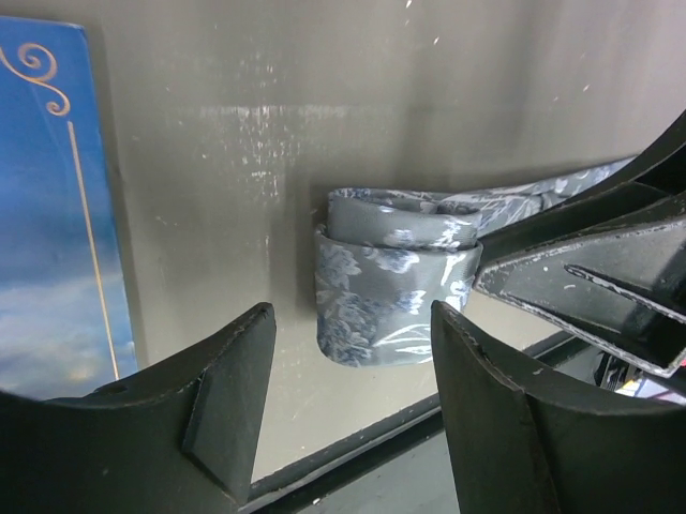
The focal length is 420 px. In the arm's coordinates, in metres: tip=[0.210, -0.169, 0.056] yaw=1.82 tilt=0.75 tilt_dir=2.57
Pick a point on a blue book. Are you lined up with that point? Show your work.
Blue book: at (65, 323)
Going straight down, the gripper lands at: (317, 286)
Gap right in the image ≈ -0.085 m
Gap up in the image ≈ 0.006 m (as if seen from straight overhead; perspective puts the point's pixel below the landing spot)
Image right, in the arm's axes = (cos(yaw), sin(yaw)) = (cos(1.82), sin(1.82)) = (-0.247, 0.969)
Image up, in the arm's axes = (-sin(yaw), cos(yaw)) = (-0.969, -0.247)
Move = gap right × image right + gap up × image up = -0.085 × (-0.247, 0.969) + 0.006 × (-0.969, -0.247) = (0.015, -0.084) m
New position = tip + move = (0.210, -0.169) + (0.015, -0.084) = (0.225, -0.253) m
Distance to move = √(0.015² + (-0.084)²) = 0.085 m
Lined up (within 0.02 m)? 0.085 ≥ 0.02, so no
